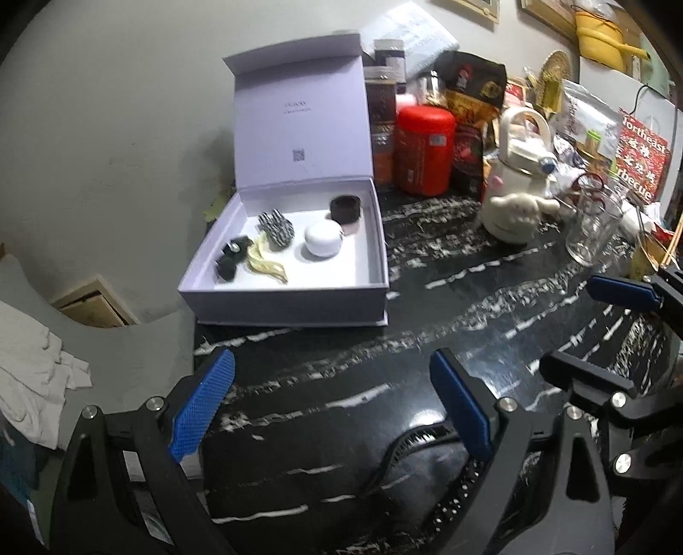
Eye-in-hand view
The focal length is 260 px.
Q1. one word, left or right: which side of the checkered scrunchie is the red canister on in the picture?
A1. right

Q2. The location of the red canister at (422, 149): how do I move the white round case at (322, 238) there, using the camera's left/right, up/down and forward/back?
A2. 15.7 centimeters to the right, then 15.7 centimeters up, then 5.0 centimeters forward

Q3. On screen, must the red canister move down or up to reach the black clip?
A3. down

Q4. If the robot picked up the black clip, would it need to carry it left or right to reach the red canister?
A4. right

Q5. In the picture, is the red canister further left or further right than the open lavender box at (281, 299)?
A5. right

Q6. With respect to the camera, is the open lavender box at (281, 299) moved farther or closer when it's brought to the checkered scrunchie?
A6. farther

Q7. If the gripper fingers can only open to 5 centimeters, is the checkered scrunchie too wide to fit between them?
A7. no

